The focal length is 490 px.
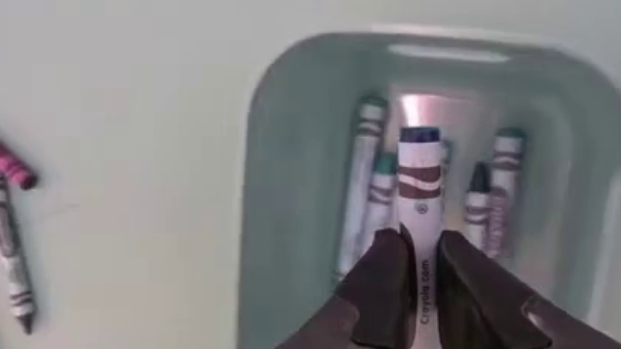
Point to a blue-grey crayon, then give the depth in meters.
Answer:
[416,182], 0.098 meters

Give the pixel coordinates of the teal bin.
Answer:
(284, 167)

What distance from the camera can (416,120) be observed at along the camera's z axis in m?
0.188

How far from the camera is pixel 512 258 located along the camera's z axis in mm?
181

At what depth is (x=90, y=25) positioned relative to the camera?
236 millimetres

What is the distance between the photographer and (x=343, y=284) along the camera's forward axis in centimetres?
8.1

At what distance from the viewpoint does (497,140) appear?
0.577ft

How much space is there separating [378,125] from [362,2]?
4.8 centimetres

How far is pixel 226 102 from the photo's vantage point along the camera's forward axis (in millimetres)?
217

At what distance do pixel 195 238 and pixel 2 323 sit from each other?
0.433 feet

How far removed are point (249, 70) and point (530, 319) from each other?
0.169m

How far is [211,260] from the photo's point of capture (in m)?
0.231

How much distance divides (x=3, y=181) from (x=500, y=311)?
27.1cm

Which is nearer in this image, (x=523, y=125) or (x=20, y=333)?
(x=523, y=125)

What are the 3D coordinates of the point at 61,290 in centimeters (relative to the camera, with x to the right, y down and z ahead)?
(-12.4, 5.9, 26.6)

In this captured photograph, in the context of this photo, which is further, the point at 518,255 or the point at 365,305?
the point at 518,255

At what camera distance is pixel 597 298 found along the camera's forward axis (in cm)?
17.1

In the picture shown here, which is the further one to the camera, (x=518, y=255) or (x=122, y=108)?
(x=122, y=108)

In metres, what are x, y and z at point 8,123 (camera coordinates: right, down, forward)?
(-0.147, -0.025, 0.262)
